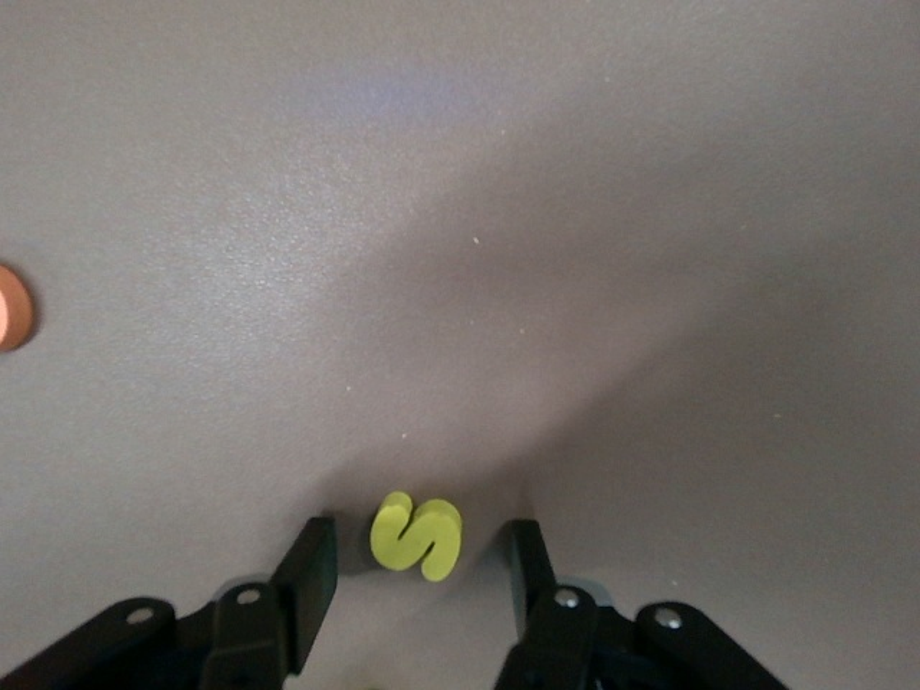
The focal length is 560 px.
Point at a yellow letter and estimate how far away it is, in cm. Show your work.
Position in the image: (429, 539)
Edges: (374, 522), (458, 547)
Apparent size = √((458 - 374)² + (547 - 522)²) = 88 px
Actual size ≈ 2.3 cm
Depth = focal length × actual size / apparent size = 560 × 2.3 / 88 = 14.6 cm
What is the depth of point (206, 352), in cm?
15.0
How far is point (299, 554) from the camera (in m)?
0.135
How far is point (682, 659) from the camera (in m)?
0.095
